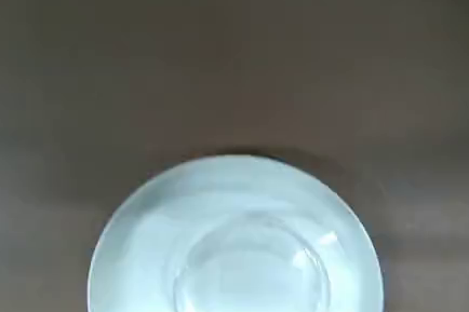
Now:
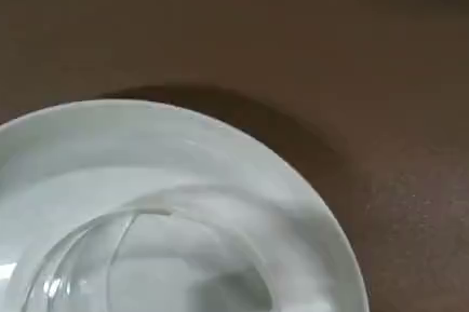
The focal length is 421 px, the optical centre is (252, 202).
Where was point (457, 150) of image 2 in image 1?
[445, 201]
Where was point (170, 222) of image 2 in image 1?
[265, 228]
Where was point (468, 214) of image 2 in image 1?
[447, 241]
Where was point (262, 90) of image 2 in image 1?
[330, 153]
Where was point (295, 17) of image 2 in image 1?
[356, 112]
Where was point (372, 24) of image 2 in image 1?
[402, 120]
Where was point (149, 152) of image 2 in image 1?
[260, 186]
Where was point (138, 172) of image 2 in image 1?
[251, 196]
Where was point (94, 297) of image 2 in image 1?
[211, 270]
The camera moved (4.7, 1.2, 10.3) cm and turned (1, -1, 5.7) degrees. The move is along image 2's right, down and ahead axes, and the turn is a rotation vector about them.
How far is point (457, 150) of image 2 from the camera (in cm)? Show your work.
Match in image 1: (445, 201)
Lens distortion: small
With the camera's turn undone = (445, 201) rotated by (-1, 1, -5.7) degrees = (453, 189)
Shift in y = 189 − 150 = 39 px
Pixels from centre = 189 − 202 = -13 px
Depth = (focal length × move down − pixels from centre × move ahead) ÷ shift = (421 × 1.2 − (-13) × 10.3) ÷ 39 = (505.2 − (-133.9)) ÷ 39 = 639.1 ÷ 39 = 16.4 cm
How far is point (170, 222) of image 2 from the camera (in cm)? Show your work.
Match in image 1: (265, 228)
Lens distortion: small
With the camera's turn undone = (265, 228) rotated by (-1, 1, -5.7) degrees = (275, 234)
Shift in x = 275 − 170 = 105 px
Pixels from centre = 275 − 252 = 23 px
Depth = (focal length × move right − pixels from centre × move ahead) ÷ shift = (421 × 4.7 − 23 × 10.3) ÷ 105 = (1978.7 − 236.9) ÷ 105 = 1741.8 ÷ 105 = 16.6 cm
